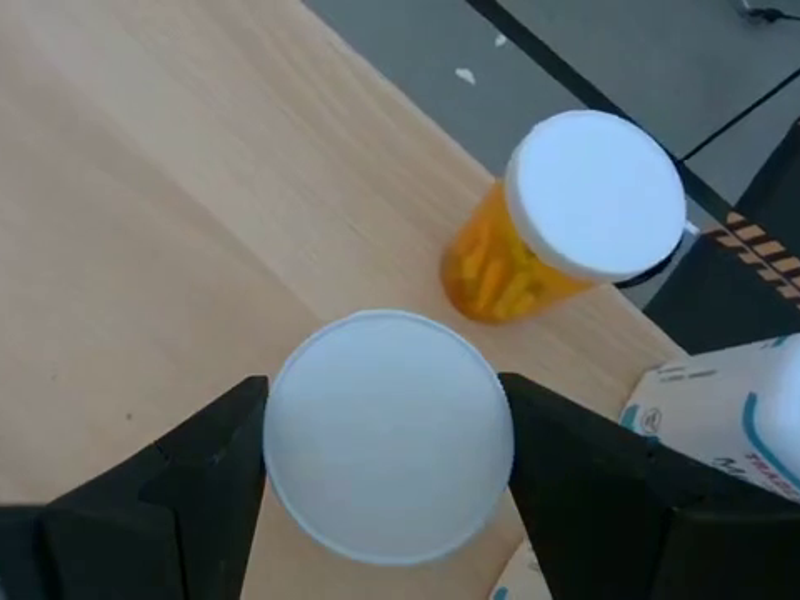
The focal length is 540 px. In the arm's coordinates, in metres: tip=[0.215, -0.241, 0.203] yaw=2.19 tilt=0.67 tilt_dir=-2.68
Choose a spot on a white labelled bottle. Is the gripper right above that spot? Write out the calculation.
White labelled bottle: pixel (775, 424)
Where the gripper would land: (379, 395)
Gap right in the picture ≈ 0.102 m
Gap up in the picture ≈ -0.004 m
Picture right, in the arm's axes = (cos(yaw), sin(yaw)) = (cos(2.19), sin(2.19)) = (-0.580, 0.814)
Picture up, in the arm's axes = (-sin(yaw), cos(yaw)) = (-0.814, -0.580)
Move = gap right * picture right + gap up * picture up = 0.102 * (-0.580, 0.814) + (-0.004) * (-0.814, -0.580) = (-0.056, 0.085) m
New position = tip + move = (0.215, -0.241) + (-0.056, 0.085) = (0.159, -0.156) m
Distance to move = sqrt((-0.056)^2 + 0.085^2) = 0.102 m
Lined up (within 0.02 m)? 0.102 >= 0.02, so no
